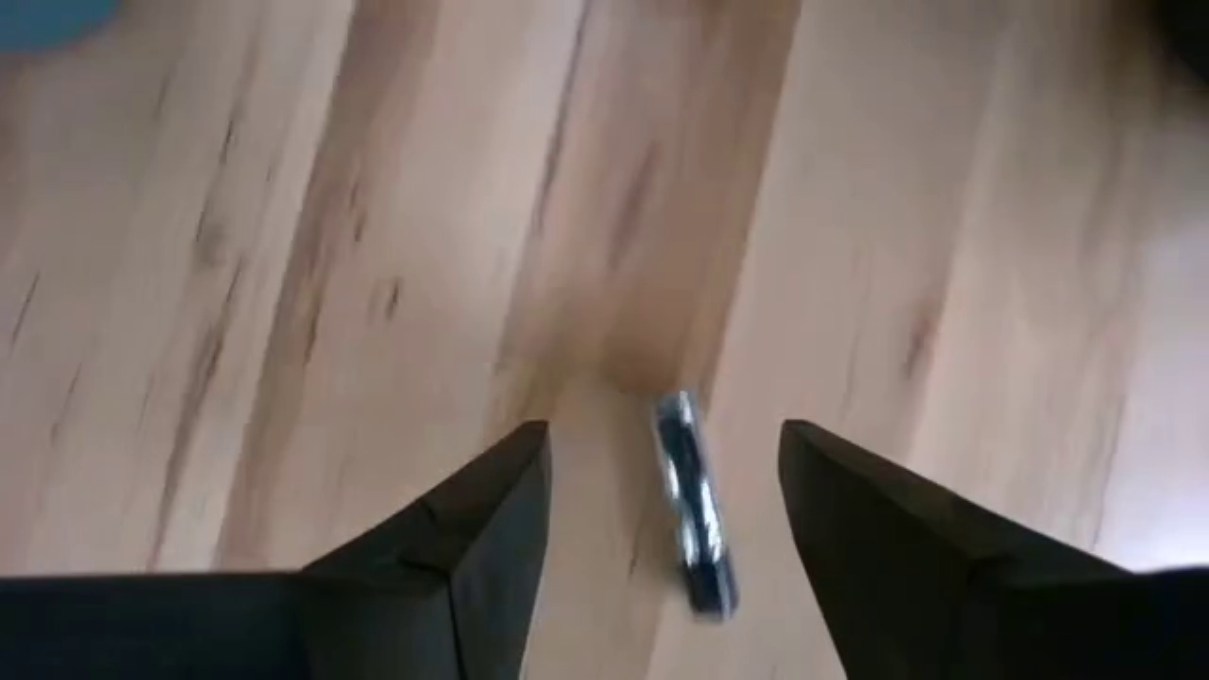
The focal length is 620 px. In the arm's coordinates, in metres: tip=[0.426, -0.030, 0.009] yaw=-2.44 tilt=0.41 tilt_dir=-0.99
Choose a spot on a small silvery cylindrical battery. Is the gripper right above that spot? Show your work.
Small silvery cylindrical battery: pixel (692, 505)
Spot straight below the gripper: (663, 439)
Error right in the picture ≈ 0.005 m
Error up in the picture ≈ -0.012 m
Picture right, in the arm's axes = (cos(yaw), sin(yaw)) = (cos(-2.44), sin(-2.44)) = (-0.764, -0.645)
Picture up, in the arm's axes = (-sin(yaw), cos(yaw)) = (0.645, -0.764)
Move = error right × picture right + error up × picture up = 0.005 × (-0.764, -0.645) + (-0.012) × (0.645, -0.764) = (-0.012, 0.006) m
Target = tip + move = (0.426, -0.030) + (-0.012, 0.006) = (0.414, -0.024) m
Length of the move = √((-0.012)² + 0.006²) = 0.013 m
Lined up (within 0.02 m)? 0.013 < 0.02, so yes
